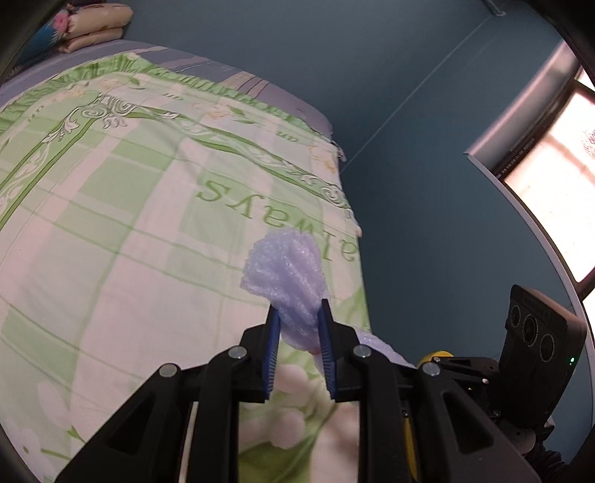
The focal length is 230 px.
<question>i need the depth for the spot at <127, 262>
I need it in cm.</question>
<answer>Roughly 21.6 cm</answer>
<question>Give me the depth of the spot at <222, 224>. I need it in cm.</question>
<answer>Roughly 32.6 cm</answer>
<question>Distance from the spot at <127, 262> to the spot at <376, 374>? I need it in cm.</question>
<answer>Roughly 27.4 cm</answer>
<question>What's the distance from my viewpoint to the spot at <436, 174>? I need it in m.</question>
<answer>Roughly 0.788 m</answer>
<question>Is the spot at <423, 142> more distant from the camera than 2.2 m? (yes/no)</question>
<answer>No</answer>
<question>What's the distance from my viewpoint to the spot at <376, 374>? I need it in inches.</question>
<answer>Roughly 2.5 in</answer>
